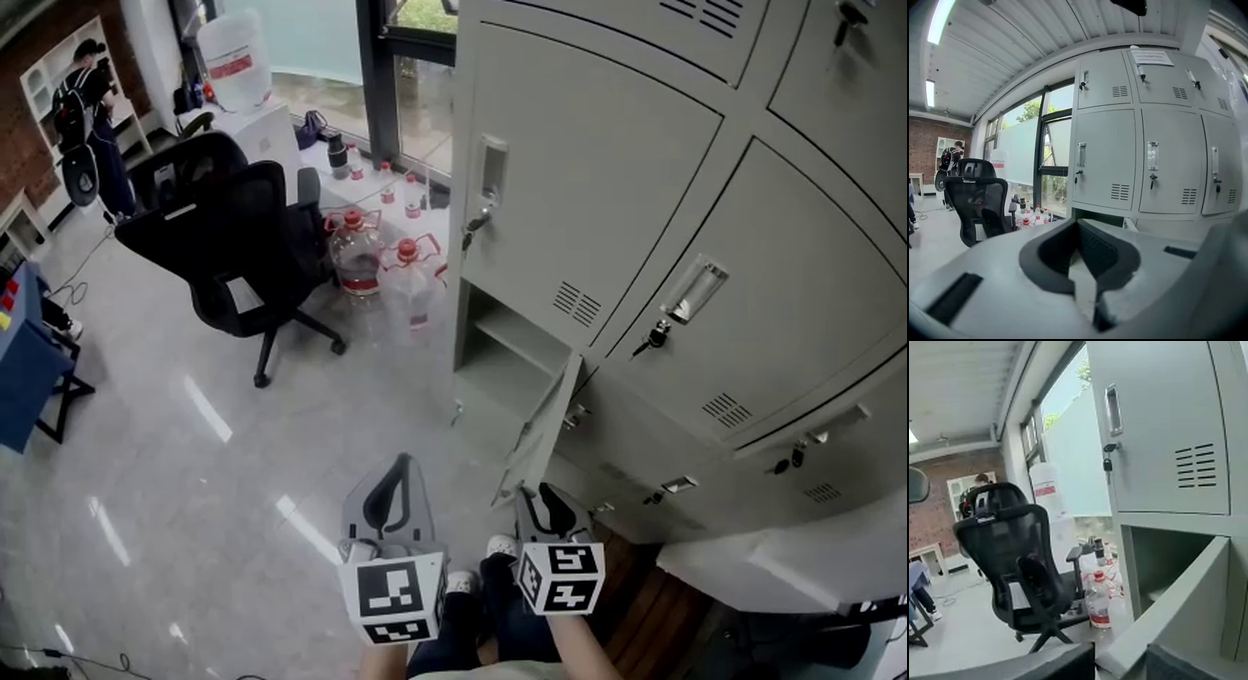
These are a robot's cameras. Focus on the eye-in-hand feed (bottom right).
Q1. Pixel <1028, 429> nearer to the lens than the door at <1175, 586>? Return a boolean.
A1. False

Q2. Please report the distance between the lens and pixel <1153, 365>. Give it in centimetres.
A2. 28.8 centimetres.

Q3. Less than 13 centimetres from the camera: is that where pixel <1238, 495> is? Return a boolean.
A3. False

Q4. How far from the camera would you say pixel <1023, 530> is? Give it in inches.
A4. 37.9 inches.

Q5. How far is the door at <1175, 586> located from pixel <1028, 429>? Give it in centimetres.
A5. 400.7 centimetres.

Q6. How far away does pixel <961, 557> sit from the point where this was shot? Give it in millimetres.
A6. 4091 millimetres.

